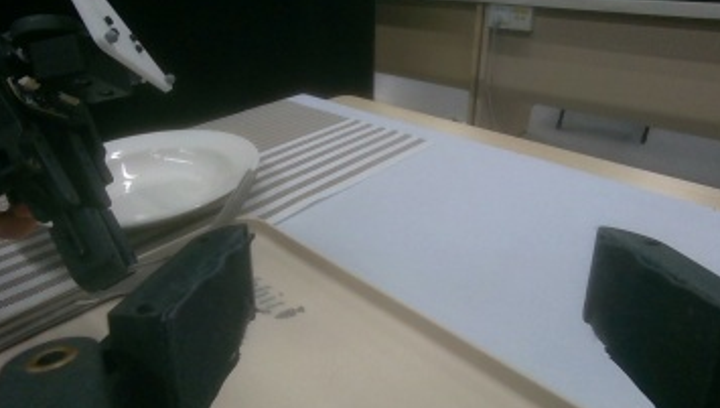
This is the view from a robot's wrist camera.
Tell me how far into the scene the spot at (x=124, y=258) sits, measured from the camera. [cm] The spot at (x=124, y=258) sits about 23.6 centimeters away.
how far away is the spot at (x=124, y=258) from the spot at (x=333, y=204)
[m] 0.222 meters or so.
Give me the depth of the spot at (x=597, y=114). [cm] Its depth is about 145.7 centimeters.
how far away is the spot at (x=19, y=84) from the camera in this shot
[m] Depth: 0.229 meters.
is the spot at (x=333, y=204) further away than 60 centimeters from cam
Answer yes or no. no
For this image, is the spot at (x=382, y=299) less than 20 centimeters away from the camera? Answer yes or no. no
